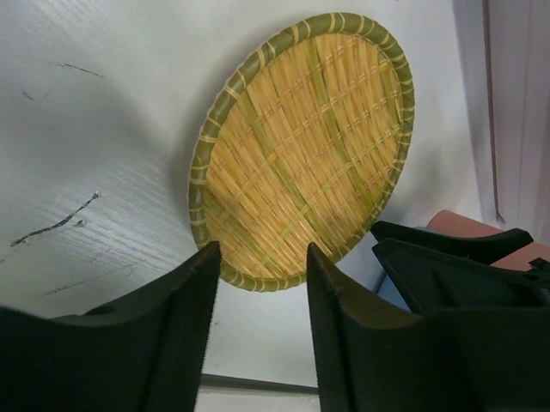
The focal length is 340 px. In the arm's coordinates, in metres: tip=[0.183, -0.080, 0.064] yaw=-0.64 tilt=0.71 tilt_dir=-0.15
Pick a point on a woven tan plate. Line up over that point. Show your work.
Woven tan plate: at (301, 152)
Where the gripper would land: (215, 205)
Gap right in the picture ≈ 0.062 m
Gap up in the picture ≈ 0.012 m
Picture right, in the arm's axes = (cos(yaw), sin(yaw)) = (cos(-0.64), sin(-0.64)) = (0.802, -0.597)
Picture up, in the arm's axes = (-sin(yaw), cos(yaw)) = (0.597, 0.802)
Move = gap right × picture right + gap up × picture up = 0.062 × (0.802, -0.597) + 0.012 × (0.597, 0.802) = (0.057, -0.027) m
Target = tip + move = (0.183, -0.080) + (0.057, -0.027) = (0.240, -0.107) m
Distance to move = √(0.057² + (-0.027)²) = 0.063 m
Lined up before the move (within 0.02 m)? 0.063 ≥ 0.02, so no
